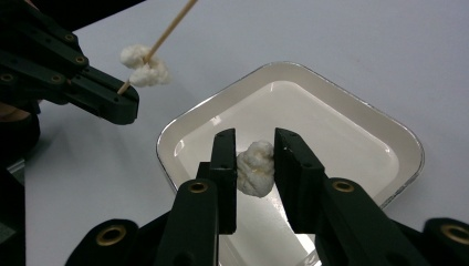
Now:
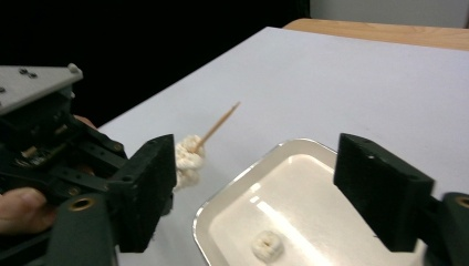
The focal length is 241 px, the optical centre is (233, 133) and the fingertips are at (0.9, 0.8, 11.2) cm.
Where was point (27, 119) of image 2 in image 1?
out of view
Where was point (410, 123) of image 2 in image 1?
[405, 58]
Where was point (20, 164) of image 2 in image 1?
out of view
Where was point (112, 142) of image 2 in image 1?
[62, 30]
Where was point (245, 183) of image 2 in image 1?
[217, 106]
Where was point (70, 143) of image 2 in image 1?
[2, 19]
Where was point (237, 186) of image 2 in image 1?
[208, 108]
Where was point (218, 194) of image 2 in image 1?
[187, 112]
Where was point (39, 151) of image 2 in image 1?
out of view
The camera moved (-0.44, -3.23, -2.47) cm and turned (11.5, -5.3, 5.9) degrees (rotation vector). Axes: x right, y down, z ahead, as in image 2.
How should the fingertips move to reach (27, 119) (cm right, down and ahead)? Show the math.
Same point in image 1: out of view, so can't triangulate
Estimated depth ~ 14.2 cm
Right of the camera ~ -12.3 cm
Down from the camera ~ -0.9 cm
From the fingertips = (right, down, depth) - fingertips = (-12.3, -0.9, 14.2) - (0.9, 0.8, 11.2) = (-13.2, -1.7, 3.0) cm
If I closed now, would that point be between the fingertips? no
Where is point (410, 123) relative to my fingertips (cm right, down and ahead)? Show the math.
Same point in image 1: (405, 58)
Lens distortion: small
With the camera's turn undone = (405, 58) rotated by (-11.5, 5.3, -5.9) degrees = (425, 87)
Parallax in y = 87 - 123 = -36 px
Pixels from centre = 87 - 133 = -46 px
Depth = (focal length * move down - pixels from centre * move ahead) / parallax = (241 * (-3.23) - (-46) * (-2.47)) / (-36) = (-778.43 - 113.62) / (-36) = -892.05 / (-36) = 24.8 cm
Right of the camera ~ 18.5 cm
Down from the camera ~ -1.0 cm
From the fingertips = (right, down, depth) - fingertips = (18.5, -1.0, 24.8) - (0.9, 0.8, 11.2) = (17.6, -1.8, 13.6) cm
If I closed now, would that point be between the fingertips? no
